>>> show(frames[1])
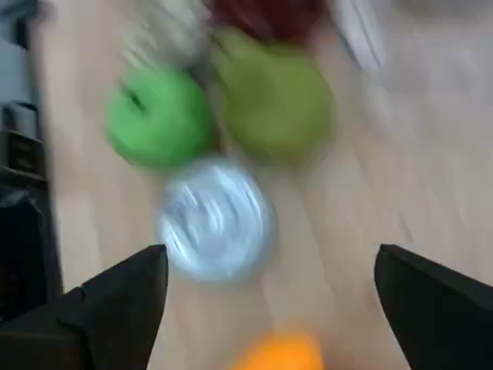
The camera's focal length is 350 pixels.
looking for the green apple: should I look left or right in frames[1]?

left

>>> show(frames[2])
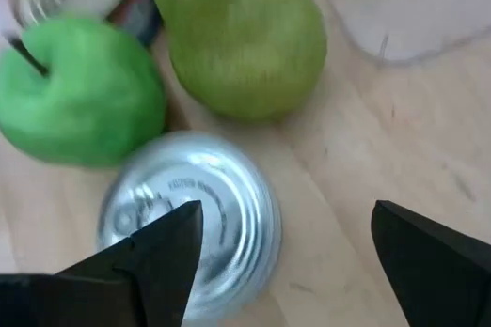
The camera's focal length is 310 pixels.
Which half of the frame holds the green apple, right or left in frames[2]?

left

